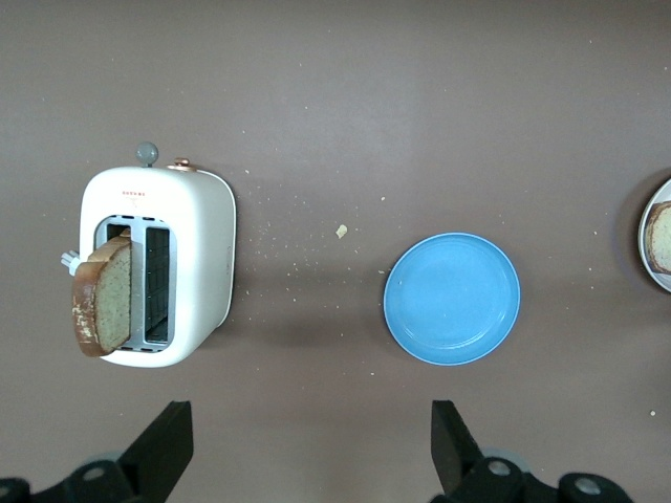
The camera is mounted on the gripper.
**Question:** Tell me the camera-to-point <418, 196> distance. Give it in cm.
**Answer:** 58.2 centimeters

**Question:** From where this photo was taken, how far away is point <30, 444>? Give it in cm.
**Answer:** 64.1 centimeters

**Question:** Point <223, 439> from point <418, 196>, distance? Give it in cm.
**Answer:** 48.5 centimeters

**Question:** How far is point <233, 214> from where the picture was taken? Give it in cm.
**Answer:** 56.3 centimeters

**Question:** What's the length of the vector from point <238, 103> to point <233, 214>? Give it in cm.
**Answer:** 15.3 centimeters

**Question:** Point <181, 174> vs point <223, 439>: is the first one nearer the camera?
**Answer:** Yep

